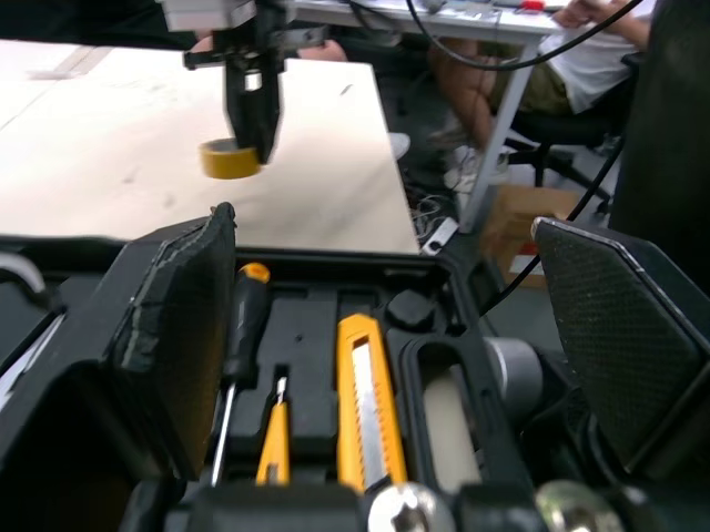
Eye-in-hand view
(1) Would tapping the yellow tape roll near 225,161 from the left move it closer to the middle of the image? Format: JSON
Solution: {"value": "yes"}
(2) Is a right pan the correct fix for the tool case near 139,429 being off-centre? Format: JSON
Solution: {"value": "no"}
